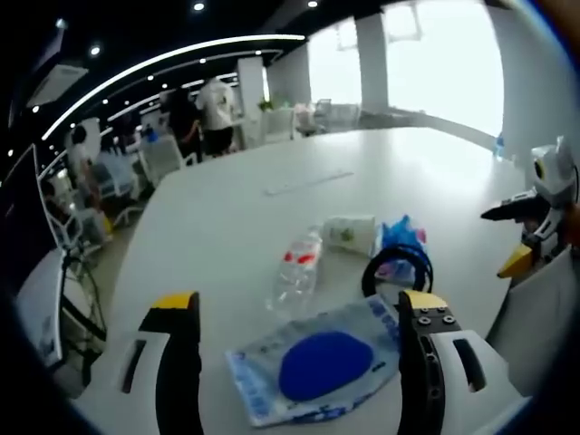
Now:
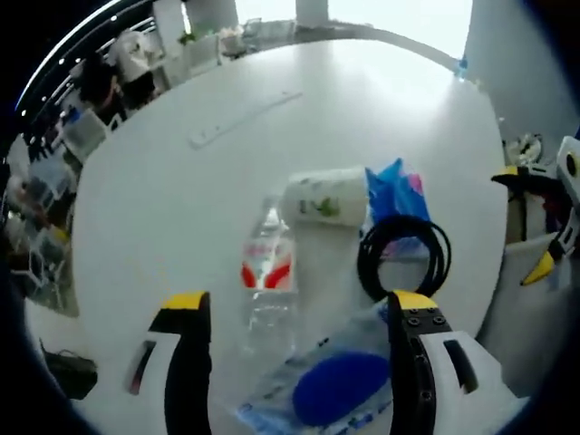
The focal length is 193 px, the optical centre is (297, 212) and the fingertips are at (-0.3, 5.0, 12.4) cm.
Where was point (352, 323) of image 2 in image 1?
[348, 307]
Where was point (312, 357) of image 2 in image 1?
[311, 325]
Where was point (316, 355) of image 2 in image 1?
[315, 324]
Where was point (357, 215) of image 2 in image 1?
[366, 243]
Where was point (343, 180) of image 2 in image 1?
[359, 219]
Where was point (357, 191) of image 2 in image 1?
[366, 226]
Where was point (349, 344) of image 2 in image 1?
[342, 324]
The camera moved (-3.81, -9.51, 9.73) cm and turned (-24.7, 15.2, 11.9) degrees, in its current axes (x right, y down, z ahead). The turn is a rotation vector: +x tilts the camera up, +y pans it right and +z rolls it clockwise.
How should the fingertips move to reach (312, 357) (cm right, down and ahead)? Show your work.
Match in image 1: (311, 325)
Lens distortion: too large to triangulate
Depth by eye: about 13.9 cm
Right of the camera: about 1.3 cm
Down from the camera: about 13.3 cm
From the fingertips = (right, down, depth) - fingertips = (1.3, 13.3, 13.9) - (-0.3, 5.0, 12.4) = (1.6, 8.3, 1.5) cm
Between the fingers? no
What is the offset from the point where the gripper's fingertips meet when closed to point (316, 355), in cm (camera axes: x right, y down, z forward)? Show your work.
Match in image 1: (315, 324)
Lens distortion: too large to triangulate
Depth by eye: about 14.0 cm
Right of the camera: about 1.7 cm
Down from the camera: about 13.1 cm
From the fingertips = (right, down, depth) - fingertips = (1.7, 13.1, 14.0) - (-0.3, 5.0, 12.4) = (2.0, 8.1, 1.6) cm
Between the fingers? no
